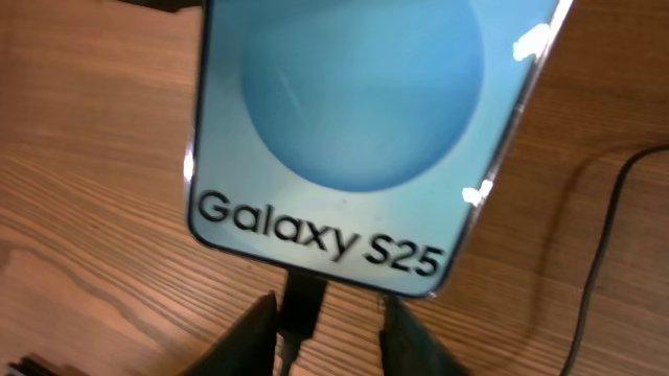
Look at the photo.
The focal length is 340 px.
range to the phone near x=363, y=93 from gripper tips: 0.06 m.
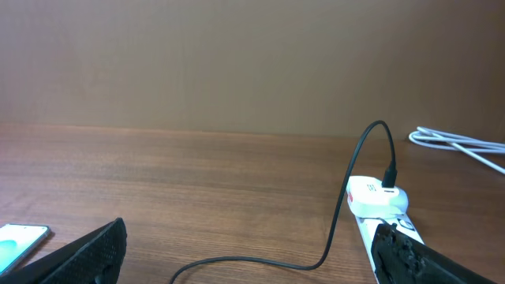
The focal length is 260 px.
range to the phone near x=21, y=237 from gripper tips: 0.38 m.
